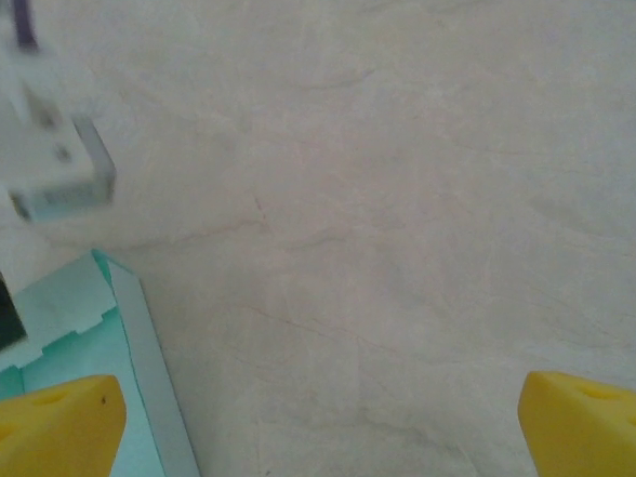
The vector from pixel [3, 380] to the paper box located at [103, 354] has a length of 63 millimeters.
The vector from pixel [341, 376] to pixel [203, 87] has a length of 266 millimeters.
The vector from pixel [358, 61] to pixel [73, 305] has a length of 272 millimeters.
